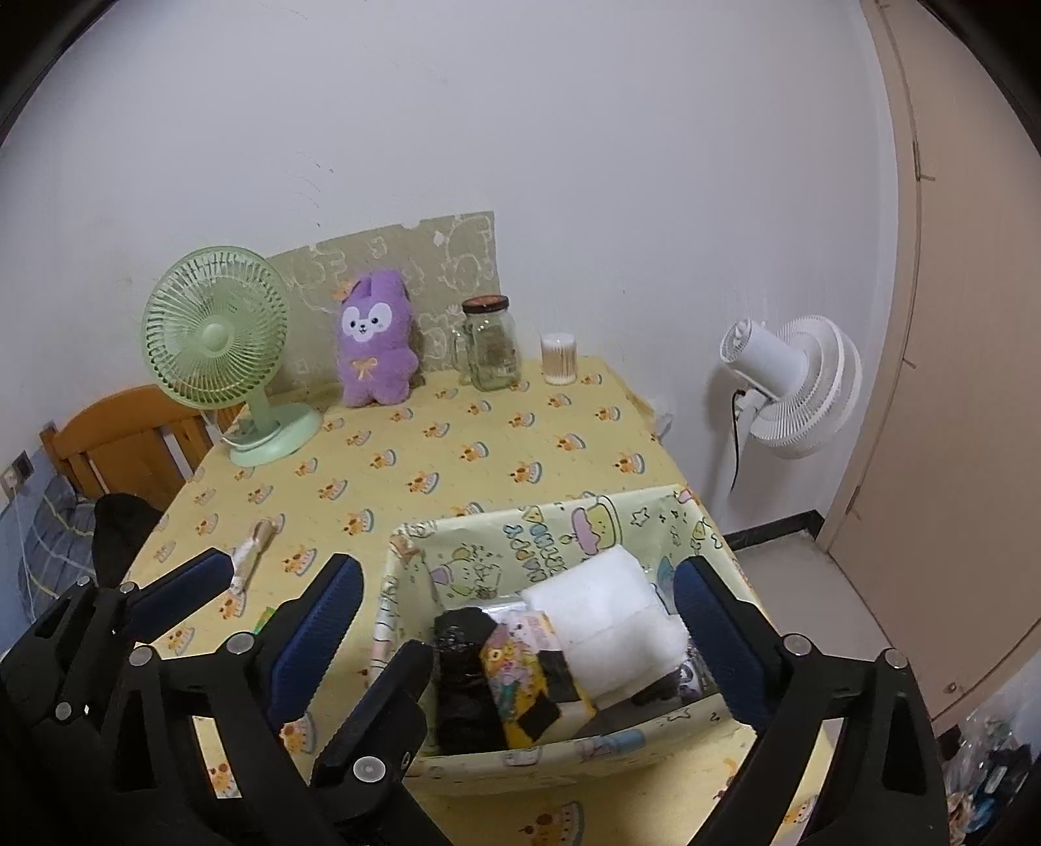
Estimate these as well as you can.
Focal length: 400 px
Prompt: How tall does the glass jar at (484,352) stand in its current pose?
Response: Its top is 13.5 cm up.

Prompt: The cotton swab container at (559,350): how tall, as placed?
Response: It's 7.0 cm tall.

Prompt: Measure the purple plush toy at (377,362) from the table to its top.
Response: It stands 18.5 cm high.

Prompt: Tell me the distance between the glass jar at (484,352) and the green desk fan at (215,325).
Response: Best guess: 39.1 cm.

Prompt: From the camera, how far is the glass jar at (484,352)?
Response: The glass jar at (484,352) sits about 60.1 cm away.

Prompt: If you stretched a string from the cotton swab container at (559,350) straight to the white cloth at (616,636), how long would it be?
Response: They're about 47.7 cm apart.

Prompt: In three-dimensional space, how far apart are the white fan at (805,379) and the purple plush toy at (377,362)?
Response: About 73.4 cm, straight-line.

